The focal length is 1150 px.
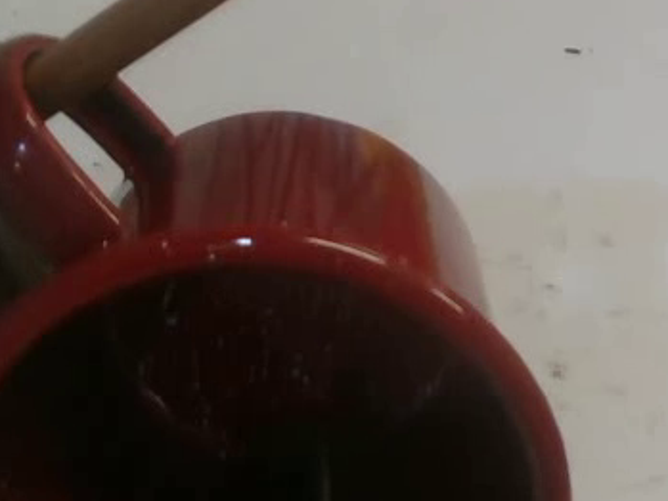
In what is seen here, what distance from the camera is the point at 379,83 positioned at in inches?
23.41

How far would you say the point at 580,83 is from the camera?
583mm

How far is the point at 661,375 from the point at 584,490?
6.2cm

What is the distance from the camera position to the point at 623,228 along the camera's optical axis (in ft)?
1.707

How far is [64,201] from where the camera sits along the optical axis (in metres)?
0.188

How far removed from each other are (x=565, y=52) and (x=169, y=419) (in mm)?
403

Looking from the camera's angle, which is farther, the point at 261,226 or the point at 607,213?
the point at 607,213

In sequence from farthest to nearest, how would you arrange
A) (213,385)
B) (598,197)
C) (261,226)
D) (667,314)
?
(598,197) → (667,314) → (213,385) → (261,226)

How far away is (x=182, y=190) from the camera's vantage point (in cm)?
19.4

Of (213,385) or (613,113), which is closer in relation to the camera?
(213,385)

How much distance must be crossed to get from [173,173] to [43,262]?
27 millimetres

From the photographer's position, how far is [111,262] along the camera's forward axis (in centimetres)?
17.2

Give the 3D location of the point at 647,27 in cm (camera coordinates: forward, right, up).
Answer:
(60.4, 16.5, 11.8)

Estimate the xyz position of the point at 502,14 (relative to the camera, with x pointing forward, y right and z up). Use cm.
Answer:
(62.1, 9.1, 12.8)

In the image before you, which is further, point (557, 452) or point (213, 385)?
point (213, 385)

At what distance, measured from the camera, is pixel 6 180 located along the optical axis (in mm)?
186

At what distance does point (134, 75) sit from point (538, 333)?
0.260m

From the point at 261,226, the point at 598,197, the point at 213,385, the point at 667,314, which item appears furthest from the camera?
the point at 598,197

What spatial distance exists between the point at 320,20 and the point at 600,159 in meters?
0.177

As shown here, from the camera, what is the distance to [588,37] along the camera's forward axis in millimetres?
604

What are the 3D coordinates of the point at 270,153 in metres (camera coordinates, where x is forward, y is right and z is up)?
(0.203, -0.011, 0.017)

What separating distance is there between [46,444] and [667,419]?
0.994 feet

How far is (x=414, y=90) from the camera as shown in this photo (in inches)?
23.17
